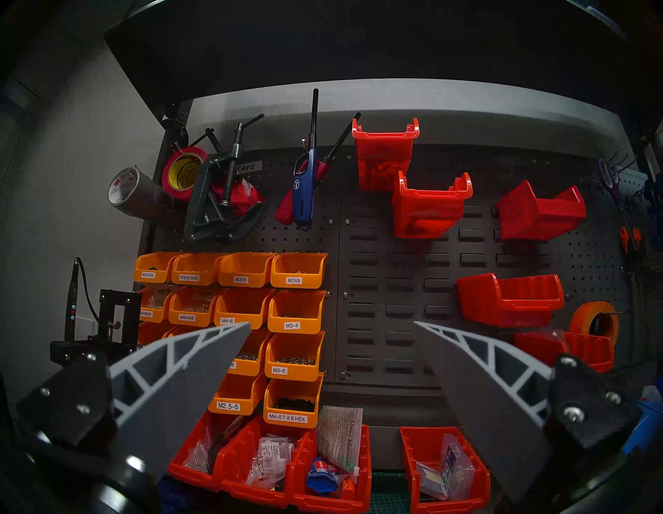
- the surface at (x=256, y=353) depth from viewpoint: 46.0 cm.
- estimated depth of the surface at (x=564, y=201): 34.7 cm.
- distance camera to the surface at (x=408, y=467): 30.6 cm.
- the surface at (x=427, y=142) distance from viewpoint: 65.8 cm.
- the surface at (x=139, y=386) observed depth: 5.5 cm.
